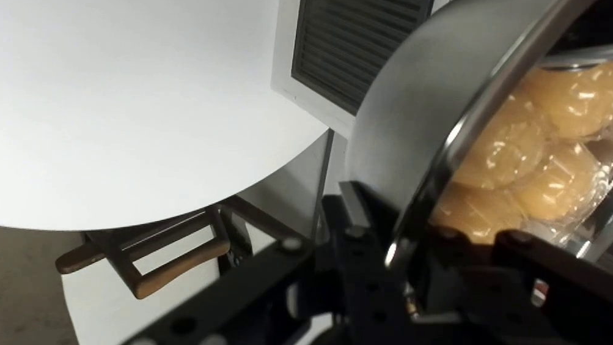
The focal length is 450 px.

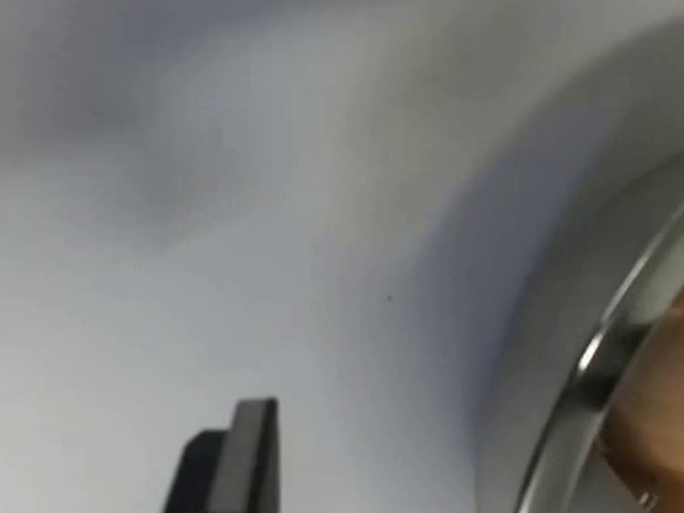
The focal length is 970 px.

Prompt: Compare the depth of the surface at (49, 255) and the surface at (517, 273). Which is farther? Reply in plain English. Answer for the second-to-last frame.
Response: The surface at (49, 255) is further away.

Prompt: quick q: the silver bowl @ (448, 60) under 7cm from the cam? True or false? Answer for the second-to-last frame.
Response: false

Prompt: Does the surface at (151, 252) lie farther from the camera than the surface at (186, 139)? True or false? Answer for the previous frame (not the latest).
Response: true

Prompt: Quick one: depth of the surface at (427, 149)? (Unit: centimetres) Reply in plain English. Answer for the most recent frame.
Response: Around 27.1cm.

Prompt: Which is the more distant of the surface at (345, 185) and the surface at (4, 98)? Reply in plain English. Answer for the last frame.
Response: The surface at (345, 185) is more distant.

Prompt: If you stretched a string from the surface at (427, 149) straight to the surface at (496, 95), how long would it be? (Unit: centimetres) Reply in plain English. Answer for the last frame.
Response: That's roughly 2.6cm.

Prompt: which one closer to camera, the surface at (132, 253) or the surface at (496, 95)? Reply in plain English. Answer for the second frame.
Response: Pretty sure it's the surface at (132, 253).

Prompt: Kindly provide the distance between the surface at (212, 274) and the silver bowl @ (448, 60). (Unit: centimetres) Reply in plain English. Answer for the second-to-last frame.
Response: I'd say 129.2cm.

